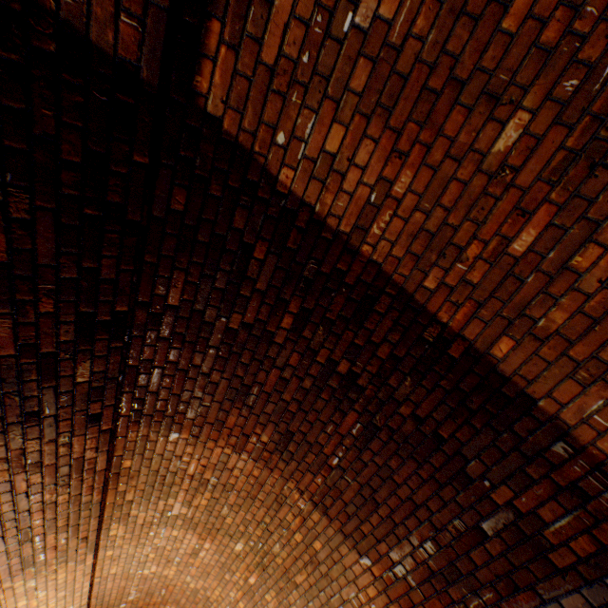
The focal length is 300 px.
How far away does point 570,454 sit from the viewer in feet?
5.54

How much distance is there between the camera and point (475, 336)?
1.92 m

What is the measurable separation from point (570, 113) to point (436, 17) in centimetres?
79

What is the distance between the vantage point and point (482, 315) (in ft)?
6.16

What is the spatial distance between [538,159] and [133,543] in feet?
19.5

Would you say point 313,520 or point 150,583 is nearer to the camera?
point 313,520

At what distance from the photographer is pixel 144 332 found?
2.25 metres

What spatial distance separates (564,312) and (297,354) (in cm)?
172

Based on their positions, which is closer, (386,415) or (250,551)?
(386,415)

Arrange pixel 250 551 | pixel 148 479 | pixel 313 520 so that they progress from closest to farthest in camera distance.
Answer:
pixel 313 520 < pixel 148 479 < pixel 250 551

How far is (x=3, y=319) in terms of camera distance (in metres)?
1.63

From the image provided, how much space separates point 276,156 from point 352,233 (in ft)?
2.15

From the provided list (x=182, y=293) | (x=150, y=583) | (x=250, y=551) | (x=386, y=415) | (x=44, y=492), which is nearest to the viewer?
(x=182, y=293)

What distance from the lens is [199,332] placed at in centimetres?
237

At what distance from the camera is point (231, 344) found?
2469 millimetres

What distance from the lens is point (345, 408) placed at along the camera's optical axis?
2549 mm

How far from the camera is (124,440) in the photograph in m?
2.89

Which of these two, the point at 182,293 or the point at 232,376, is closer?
the point at 182,293

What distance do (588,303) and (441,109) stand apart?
1273mm

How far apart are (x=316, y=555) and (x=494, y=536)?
1.99 meters

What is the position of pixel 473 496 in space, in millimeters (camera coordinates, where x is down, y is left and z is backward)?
(1309, -1154, -2068)

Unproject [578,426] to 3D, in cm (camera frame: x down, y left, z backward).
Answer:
(67, -149, -166)

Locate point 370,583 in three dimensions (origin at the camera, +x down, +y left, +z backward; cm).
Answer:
(254, -60, -276)
